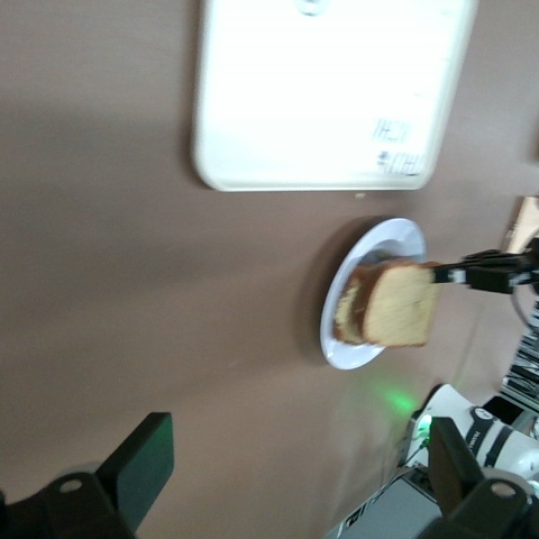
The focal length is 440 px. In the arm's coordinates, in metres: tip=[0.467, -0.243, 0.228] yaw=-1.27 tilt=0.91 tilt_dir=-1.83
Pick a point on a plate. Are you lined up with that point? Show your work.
Plate: pixel (391, 238)
Going straight down, the gripper lands at: (65, 254)
Offset right in the image ≈ 0.368 m
Offset up in the image ≈ -0.110 m, ignoring height (the point only appears above the landing spot because of the viewpoint)
Image right, in the arm's axes = (cos(yaw), sin(yaw)) = (cos(-1.27), sin(-1.27)) = (0.296, -0.955)
Image up, in the arm's axes = (-sin(yaw), cos(yaw)) = (0.955, 0.296)
Move = offset right × image right + offset up × image up = 0.368 × (0.296, -0.955) + (-0.110) × (0.955, 0.296) = (0.004, -0.384) m
Target = tip + move = (0.467, -0.243) + (0.004, -0.384) = (0.471, -0.627) m
Distance to move = √(0.004² + (-0.384)²) = 0.384 m
Lined up (within 0.02 m)? 0.384 ≥ 0.02, so no
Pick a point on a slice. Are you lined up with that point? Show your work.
Slice: pixel (396, 302)
Going straight down, the gripper lands at: (65, 254)
Offset right in the image ≈ 0.320 m
Offset up in the image ≈ -0.168 m
Image right, in the arm's axes = (cos(yaw), sin(yaw)) = (cos(-1.27), sin(-1.27)) = (0.296, -0.955)
Image up, in the arm's axes = (-sin(yaw), cos(yaw)) = (0.955, 0.296)
Move = offset right × image right + offset up × image up = 0.320 × (0.296, -0.955) + (-0.168) × (0.955, 0.296) = (-0.066, -0.355) m
Target = tip + move = (0.467, -0.243) + (-0.066, -0.355) = (0.401, -0.598) m
Distance to move = √((-0.066)² + (-0.355)²) = 0.361 m
Lined up (within 0.02 m)? 0.361 ≥ 0.02, so no
